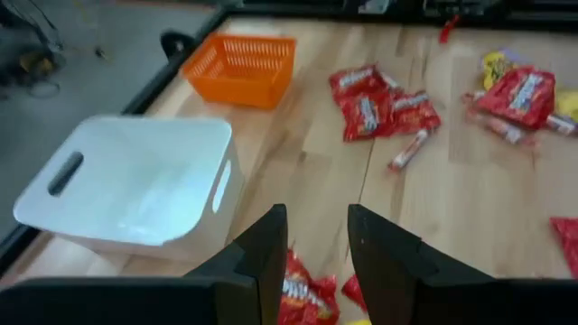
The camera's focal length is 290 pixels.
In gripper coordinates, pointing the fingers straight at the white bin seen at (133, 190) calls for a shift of 8.3 inches left and 4.0 inches down.
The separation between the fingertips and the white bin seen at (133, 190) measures 13.1 inches.
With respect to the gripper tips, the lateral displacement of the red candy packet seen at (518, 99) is 10.7 inches right.
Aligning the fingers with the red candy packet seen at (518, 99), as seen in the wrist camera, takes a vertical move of 0.3 inches up.
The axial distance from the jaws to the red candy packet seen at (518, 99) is 10.7 inches.
